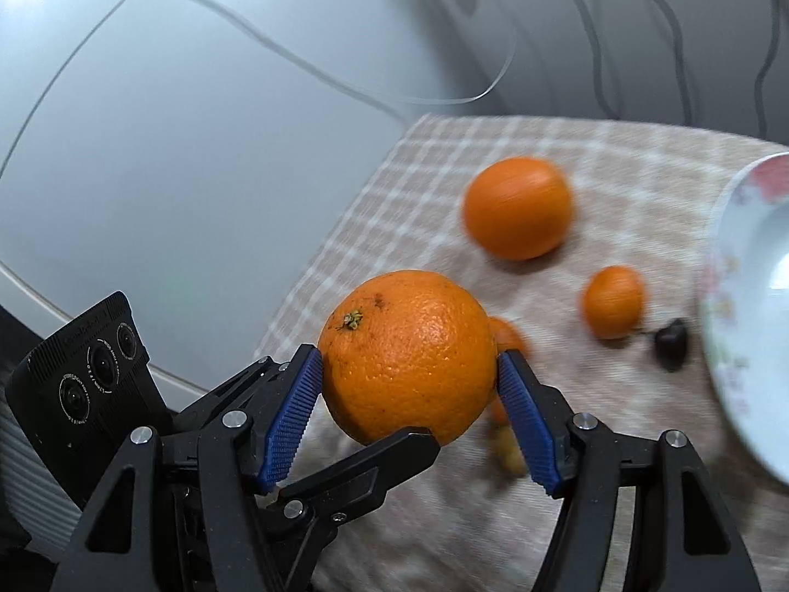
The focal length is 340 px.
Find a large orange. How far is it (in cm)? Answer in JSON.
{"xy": [407, 347], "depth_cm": 10.2}
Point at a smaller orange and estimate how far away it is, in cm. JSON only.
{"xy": [615, 295], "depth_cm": 13.7}
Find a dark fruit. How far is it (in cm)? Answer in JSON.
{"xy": [669, 340], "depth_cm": 12.1}
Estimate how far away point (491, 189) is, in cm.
19.2
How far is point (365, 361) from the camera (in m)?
0.10
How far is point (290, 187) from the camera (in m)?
0.36
